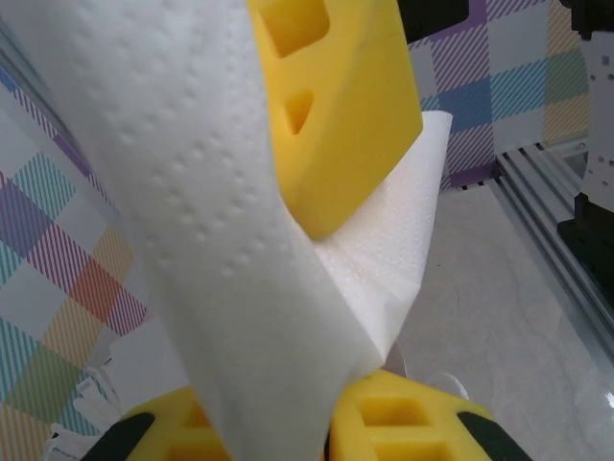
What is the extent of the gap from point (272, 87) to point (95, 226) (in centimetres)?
75.6

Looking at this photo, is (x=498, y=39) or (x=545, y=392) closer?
(x=545, y=392)

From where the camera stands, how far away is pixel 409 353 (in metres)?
0.509

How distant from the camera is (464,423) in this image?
0.060 metres

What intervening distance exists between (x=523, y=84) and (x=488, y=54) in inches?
3.54

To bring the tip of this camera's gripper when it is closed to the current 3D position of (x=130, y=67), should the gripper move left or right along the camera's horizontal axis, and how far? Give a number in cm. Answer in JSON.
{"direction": "left", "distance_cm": 1.8}

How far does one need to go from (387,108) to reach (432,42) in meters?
0.638

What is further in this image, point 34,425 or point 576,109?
point 576,109

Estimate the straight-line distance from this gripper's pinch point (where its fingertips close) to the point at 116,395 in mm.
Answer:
371

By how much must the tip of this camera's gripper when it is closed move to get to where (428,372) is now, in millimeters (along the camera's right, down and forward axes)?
(162, 145, 388)

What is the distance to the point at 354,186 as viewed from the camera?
0.207ft

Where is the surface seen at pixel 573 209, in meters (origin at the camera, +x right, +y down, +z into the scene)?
(0.421, -0.034, 0.578)

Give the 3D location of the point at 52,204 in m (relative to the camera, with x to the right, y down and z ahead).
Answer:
(-0.421, -0.047, 0.630)

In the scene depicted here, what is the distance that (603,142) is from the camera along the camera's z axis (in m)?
0.337

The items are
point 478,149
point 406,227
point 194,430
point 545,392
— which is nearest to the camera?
point 194,430

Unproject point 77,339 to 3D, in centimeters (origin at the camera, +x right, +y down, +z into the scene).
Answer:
(-36.5, 17.5, 60.7)

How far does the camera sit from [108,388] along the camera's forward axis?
38.4 cm

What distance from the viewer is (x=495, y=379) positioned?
446 mm

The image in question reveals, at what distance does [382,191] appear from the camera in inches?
3.45

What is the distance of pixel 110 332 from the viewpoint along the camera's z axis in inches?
26.56

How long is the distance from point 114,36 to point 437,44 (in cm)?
67.4

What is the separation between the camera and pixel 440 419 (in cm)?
6.2

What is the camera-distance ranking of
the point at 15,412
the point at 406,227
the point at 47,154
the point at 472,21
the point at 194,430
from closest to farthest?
1. the point at 194,430
2. the point at 406,227
3. the point at 15,412
4. the point at 472,21
5. the point at 47,154

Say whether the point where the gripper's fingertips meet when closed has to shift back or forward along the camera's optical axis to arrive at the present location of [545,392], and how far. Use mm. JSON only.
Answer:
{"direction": "forward", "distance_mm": 326}

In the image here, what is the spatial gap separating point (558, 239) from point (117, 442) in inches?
25.27

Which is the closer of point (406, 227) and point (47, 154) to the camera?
point (406, 227)

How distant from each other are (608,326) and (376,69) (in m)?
0.543
